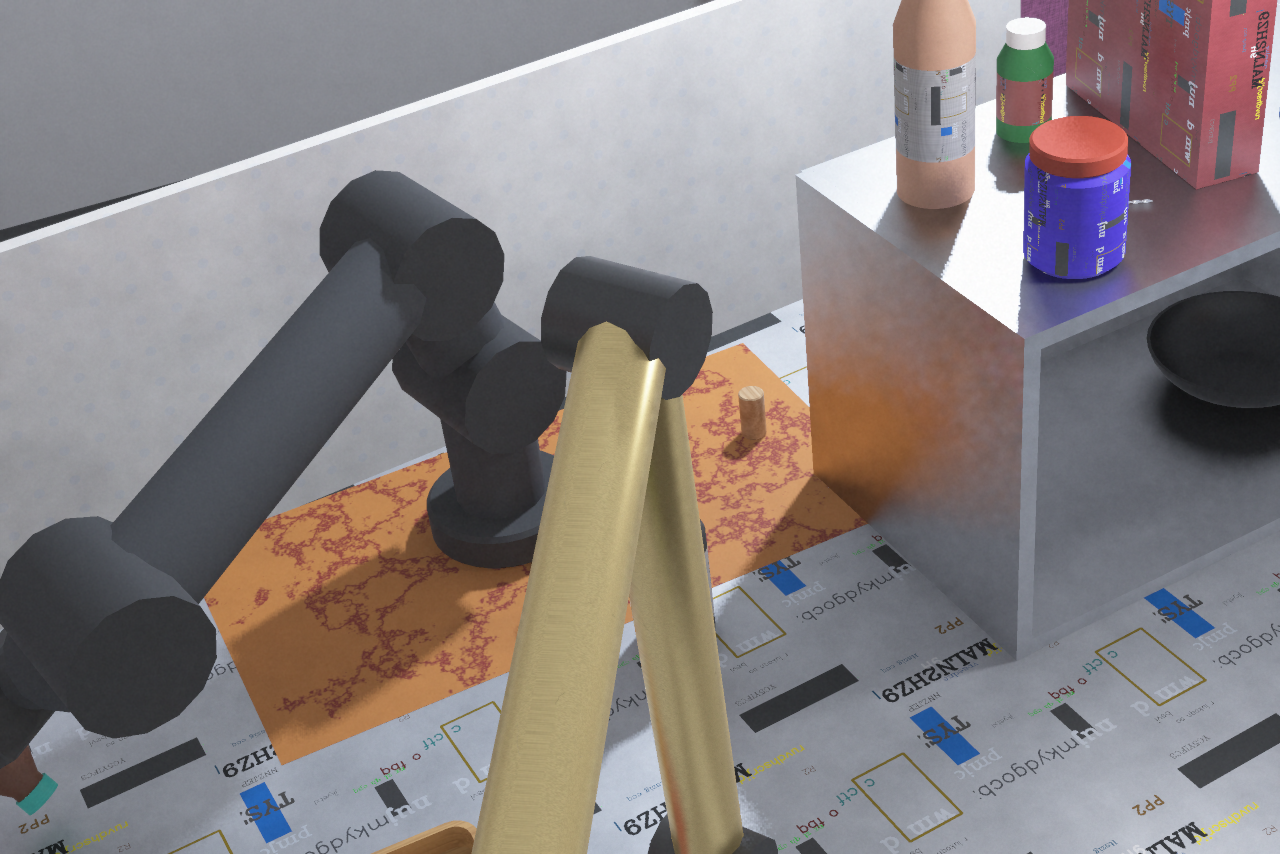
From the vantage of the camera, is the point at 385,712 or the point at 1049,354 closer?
the point at 385,712

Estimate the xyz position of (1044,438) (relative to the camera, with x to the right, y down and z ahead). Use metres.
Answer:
(0.356, 0.010, 1.630)

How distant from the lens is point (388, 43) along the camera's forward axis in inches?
167.21

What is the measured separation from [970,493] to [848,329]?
17.4cm

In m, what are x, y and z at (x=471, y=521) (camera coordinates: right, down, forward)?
(-0.145, 0.081, 1.586)

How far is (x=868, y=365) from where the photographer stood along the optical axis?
1476 millimetres

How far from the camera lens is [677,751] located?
1.091 metres

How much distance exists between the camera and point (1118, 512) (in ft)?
5.052

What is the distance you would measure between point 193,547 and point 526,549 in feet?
1.376

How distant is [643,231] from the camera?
7.062 ft

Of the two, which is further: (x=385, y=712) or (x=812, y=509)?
(x=812, y=509)

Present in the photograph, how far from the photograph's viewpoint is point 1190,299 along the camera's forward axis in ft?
5.607

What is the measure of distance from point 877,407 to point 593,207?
2.292 feet

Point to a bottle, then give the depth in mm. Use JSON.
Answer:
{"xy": [1023, 81], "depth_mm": 1441}

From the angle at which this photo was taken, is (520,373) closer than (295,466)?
No

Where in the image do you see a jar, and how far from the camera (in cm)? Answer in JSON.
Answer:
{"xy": [1076, 197], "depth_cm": 126.2}

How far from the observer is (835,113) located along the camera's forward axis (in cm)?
221.2

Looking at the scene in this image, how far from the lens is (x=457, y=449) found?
1.552m

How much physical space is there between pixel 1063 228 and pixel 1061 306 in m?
0.054
